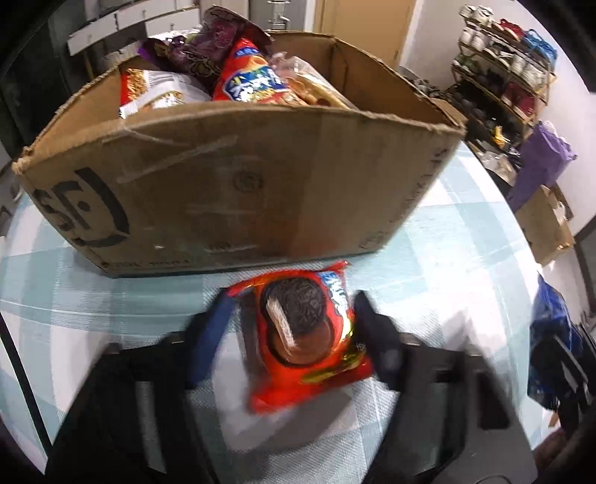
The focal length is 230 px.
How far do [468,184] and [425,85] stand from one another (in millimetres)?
1754

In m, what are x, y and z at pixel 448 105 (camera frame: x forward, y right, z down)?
(1.037, 0.994, -0.813)

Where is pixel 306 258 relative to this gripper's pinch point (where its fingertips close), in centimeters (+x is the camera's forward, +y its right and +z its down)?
(0.5, 0.9, -2.0)

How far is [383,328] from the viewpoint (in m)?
0.08

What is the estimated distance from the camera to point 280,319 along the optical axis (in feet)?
0.32

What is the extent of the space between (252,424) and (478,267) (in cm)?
20.7

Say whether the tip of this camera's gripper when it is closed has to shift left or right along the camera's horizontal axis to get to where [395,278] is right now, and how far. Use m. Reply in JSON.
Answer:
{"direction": "right", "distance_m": 0.070}

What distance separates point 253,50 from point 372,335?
0.15 metres

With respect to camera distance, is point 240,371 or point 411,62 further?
point 411,62

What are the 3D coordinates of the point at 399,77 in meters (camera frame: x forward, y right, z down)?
(0.087, 0.054, -0.079)

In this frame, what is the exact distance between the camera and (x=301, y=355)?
0.301 feet

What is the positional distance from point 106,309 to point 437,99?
1671mm

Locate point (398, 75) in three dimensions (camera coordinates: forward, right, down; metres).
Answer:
(0.088, 0.055, -0.081)

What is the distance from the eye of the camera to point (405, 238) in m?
0.16

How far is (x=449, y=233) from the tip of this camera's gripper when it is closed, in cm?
14.6

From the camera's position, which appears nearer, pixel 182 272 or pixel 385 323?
pixel 385 323

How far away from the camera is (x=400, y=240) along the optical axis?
0.16 m

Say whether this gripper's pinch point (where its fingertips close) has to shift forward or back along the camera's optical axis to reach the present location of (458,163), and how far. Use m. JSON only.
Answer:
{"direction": "forward", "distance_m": 0.095}

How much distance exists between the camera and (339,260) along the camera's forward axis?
0.15 metres

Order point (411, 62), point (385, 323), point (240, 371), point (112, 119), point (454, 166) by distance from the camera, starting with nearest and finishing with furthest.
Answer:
point (385, 323) → point (240, 371) → point (112, 119) → point (454, 166) → point (411, 62)

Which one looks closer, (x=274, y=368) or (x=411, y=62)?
(x=274, y=368)

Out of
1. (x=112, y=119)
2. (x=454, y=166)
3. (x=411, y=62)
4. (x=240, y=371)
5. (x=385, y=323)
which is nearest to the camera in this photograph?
(x=385, y=323)

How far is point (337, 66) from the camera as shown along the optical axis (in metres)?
0.14

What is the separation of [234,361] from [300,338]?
45 millimetres

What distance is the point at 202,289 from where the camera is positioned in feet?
0.43

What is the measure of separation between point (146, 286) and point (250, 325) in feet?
0.24

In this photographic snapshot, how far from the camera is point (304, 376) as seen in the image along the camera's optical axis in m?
0.09
